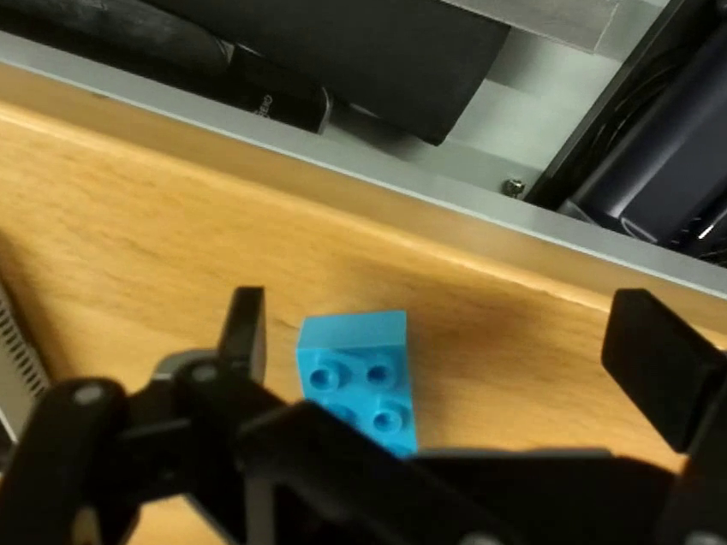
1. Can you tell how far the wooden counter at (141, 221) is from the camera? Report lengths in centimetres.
Its depth is about 18.1 cm.
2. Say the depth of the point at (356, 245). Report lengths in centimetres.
I'd estimate 18.0 cm.
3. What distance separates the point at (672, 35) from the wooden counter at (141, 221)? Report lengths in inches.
They're about 10.4 in apart.
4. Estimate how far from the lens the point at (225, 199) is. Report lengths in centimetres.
17.6 cm or so.
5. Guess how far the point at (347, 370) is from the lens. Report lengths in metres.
Roughly 0.170 m from the viewpoint.
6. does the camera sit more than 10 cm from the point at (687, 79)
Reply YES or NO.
YES
